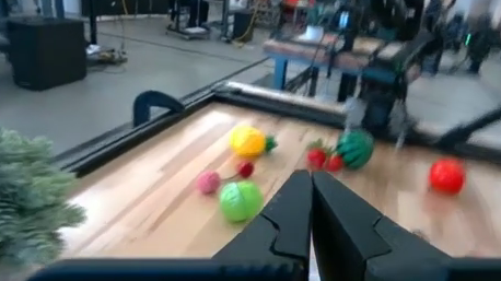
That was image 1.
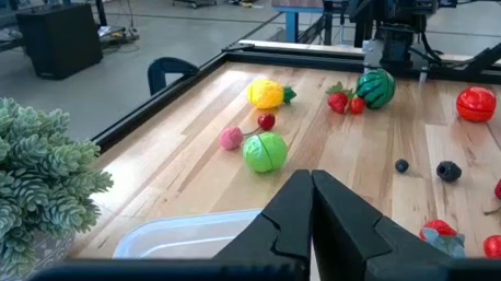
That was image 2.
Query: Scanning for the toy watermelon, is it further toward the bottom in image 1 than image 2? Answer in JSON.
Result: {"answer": "yes"}
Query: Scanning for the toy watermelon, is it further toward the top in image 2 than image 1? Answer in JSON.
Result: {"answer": "yes"}
